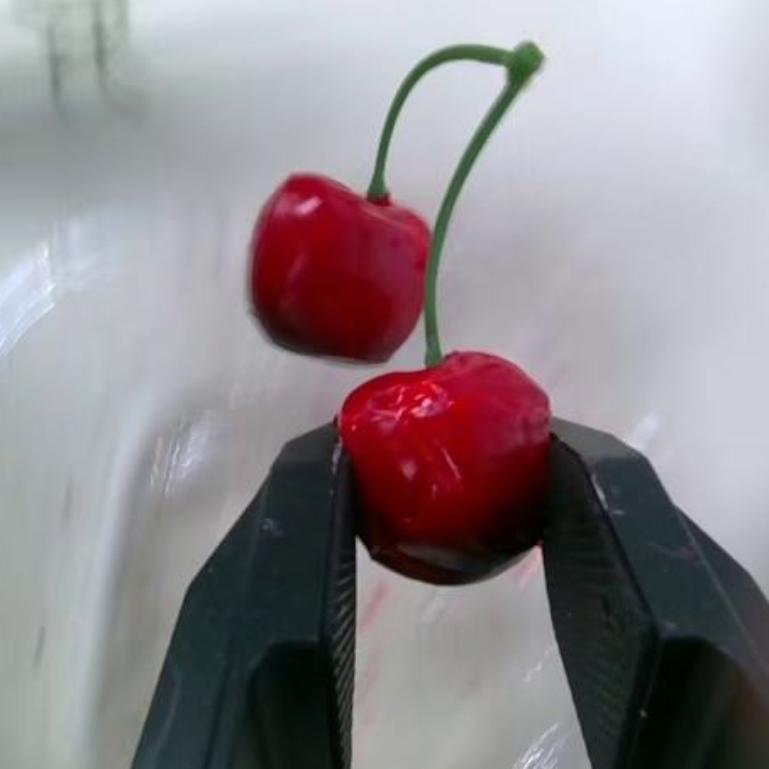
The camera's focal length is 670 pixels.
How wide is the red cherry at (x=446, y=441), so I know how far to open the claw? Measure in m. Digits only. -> 0.024
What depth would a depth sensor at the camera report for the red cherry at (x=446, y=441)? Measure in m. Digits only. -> 0.079
